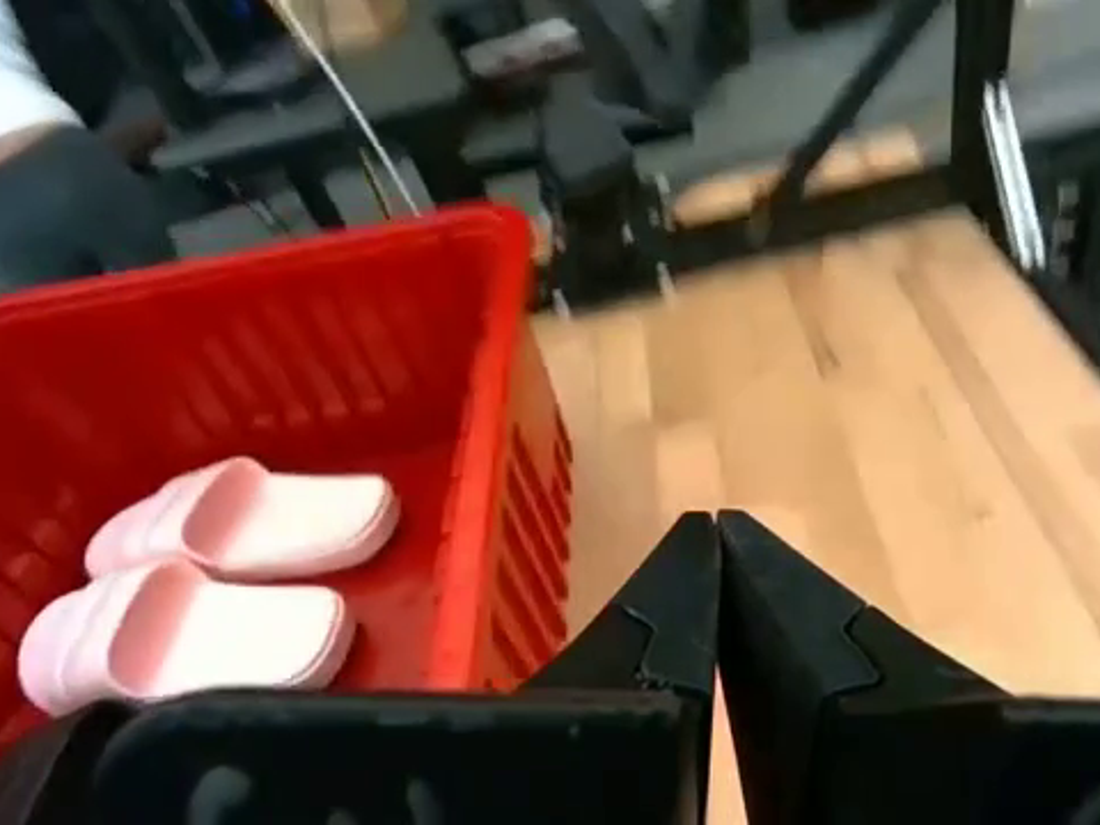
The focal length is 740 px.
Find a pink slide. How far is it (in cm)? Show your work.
Location: (264, 525)
Opposite edges: (241, 459), (241, 578)
Size in the image = 578 - 459 = 119 px
Physical size ≈ 9.5 cm
Distance from the camera = focal length · physical size / size in the image = 740 · 9.5 / 119 = 59.1 cm
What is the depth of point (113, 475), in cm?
60.4
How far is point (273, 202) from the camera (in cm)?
106.1
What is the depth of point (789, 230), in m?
0.747
